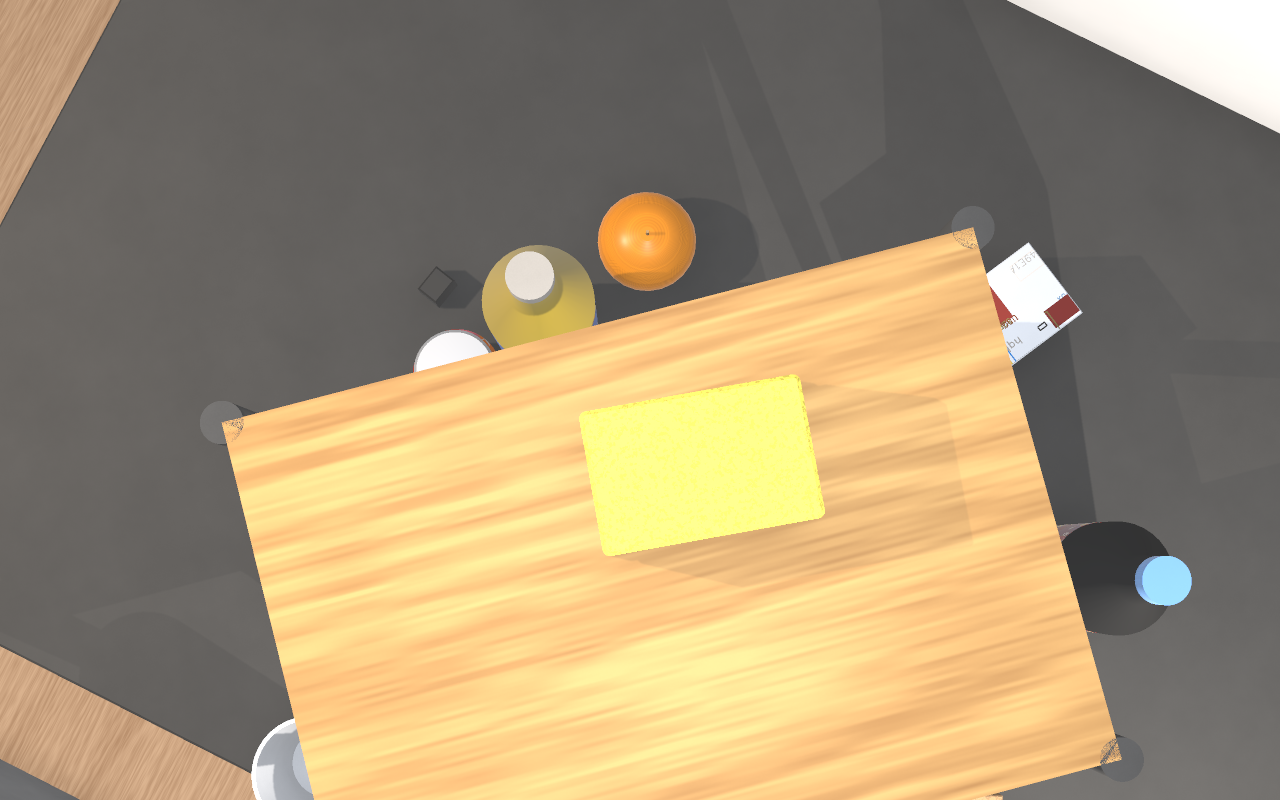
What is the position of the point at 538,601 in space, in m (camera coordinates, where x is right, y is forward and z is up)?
(-0.050, 0.924, -0.098)

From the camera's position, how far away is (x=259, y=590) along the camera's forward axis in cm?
144.1

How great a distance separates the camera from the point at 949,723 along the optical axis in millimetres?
920

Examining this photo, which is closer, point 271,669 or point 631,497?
point 631,497

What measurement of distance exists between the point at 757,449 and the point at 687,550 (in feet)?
0.21

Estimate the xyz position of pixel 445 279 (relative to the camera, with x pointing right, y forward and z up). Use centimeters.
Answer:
(-14.8, 143.5, 9.1)

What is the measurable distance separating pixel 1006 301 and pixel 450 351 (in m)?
0.41

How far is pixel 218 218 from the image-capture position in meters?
1.46

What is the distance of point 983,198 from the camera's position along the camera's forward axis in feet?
4.82

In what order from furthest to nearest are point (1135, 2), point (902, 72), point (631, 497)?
point (902, 72) → point (1135, 2) → point (631, 497)

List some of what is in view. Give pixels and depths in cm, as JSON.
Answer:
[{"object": "block", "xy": [437, 286], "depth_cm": 143.4}, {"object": "bottle", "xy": [537, 296], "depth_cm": 115.7}]

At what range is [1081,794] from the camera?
4.700ft

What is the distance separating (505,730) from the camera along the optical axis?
91.8 cm

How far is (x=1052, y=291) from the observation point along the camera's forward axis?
1385 millimetres

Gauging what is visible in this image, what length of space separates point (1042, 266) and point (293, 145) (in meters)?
0.58

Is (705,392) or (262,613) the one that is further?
(262,613)

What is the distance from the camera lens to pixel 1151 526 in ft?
4.76

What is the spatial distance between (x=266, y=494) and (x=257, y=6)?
665 millimetres
